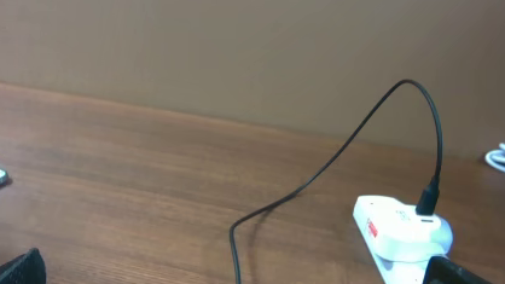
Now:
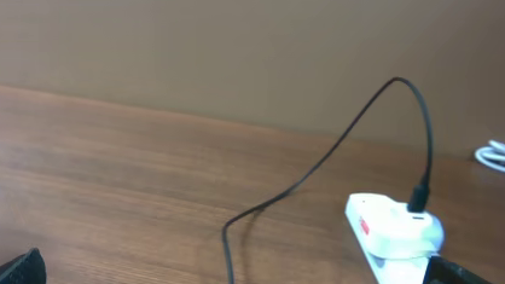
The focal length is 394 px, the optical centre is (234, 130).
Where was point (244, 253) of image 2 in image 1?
[252, 254]
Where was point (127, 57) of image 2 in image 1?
[135, 57]
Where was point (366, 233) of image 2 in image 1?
[374, 236]
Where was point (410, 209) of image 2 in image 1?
[418, 212]
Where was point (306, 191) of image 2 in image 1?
[313, 192]
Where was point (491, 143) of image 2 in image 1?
[501, 146]
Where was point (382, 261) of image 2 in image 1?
[390, 264]
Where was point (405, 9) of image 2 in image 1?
[414, 10]
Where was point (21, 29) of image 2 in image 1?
[30, 29]
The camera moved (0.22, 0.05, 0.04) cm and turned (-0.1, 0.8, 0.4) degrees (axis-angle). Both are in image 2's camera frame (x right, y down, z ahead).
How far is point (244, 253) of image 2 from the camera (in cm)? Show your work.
In image 1: (252, 254)
Lens distortion: small
With the camera's turn undone = (252, 254) rotated by (0.1, -0.8, -0.4) degrees = (247, 253)
Disparity in x = 247 − 244 = 3 px, too small to triangulate
Depth ≈ 36.1 cm
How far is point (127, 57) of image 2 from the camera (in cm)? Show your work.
In image 1: (135, 57)
Lens distortion: small
With the camera's turn undone = (135, 57) rotated by (0.1, -0.8, -0.4) degrees = (129, 57)
Disparity in x = 129 − 127 = 2 px, too small to triangulate
Depth ≈ 61.5 cm
